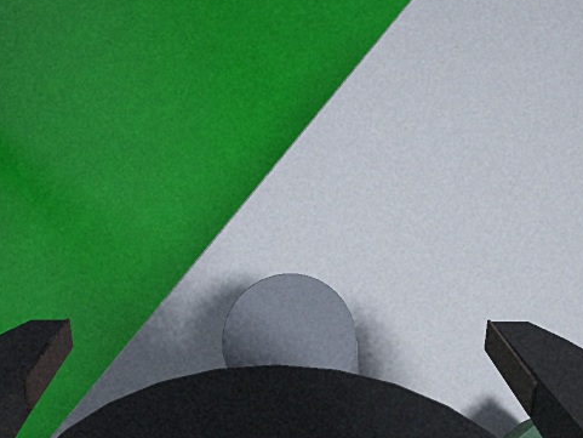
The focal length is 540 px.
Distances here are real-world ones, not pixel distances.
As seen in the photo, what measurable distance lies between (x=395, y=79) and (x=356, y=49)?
118.3 centimetres

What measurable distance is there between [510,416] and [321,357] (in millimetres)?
108

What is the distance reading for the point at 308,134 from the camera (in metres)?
0.29

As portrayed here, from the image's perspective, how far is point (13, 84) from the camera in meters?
1.53

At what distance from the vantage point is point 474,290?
9.71 inches

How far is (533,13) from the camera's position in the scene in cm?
31.2

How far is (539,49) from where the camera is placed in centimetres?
30.0

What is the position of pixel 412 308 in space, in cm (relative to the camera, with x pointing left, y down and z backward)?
(-5.4, 4.0, -24.6)

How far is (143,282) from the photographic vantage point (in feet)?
3.94

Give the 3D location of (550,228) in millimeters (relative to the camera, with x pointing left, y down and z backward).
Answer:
(-119, 4, -255)

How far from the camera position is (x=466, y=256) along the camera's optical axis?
25.4cm

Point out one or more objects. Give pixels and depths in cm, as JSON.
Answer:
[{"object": "cylinder", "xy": [290, 325], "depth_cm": 16.5}]

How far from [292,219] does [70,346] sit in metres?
0.16

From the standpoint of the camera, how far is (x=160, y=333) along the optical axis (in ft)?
0.84
